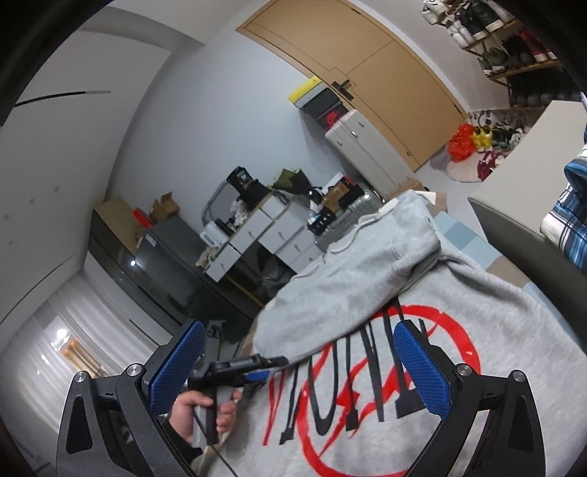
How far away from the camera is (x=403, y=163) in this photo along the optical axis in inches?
48.43

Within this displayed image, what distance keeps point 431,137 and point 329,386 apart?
1947 millimetres

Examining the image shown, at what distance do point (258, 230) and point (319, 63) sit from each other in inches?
56.24

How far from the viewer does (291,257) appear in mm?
1663

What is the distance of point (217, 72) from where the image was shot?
1.375 meters

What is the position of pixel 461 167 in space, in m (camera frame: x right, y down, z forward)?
(1.012, -0.548, 1.083)

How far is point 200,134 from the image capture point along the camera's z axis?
5.431 feet

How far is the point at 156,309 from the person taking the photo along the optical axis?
229.0 cm

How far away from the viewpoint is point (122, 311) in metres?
2.438

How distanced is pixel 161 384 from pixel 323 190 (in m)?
1.662

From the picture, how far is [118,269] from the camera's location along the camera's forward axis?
2108 millimetres

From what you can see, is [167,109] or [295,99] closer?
[295,99]

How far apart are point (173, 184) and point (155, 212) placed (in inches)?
14.40

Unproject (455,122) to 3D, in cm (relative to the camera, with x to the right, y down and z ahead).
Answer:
(131.7, -112.3, 134.1)

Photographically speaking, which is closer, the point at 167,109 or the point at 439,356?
the point at 439,356

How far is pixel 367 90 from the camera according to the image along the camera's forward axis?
1.368 metres

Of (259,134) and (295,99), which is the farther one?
(259,134)

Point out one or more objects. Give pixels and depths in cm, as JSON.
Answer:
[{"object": "white drawer units", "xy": [268, 231], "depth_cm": 158.7}, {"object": "tan double door", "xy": [371, 70], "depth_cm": 127.6}]
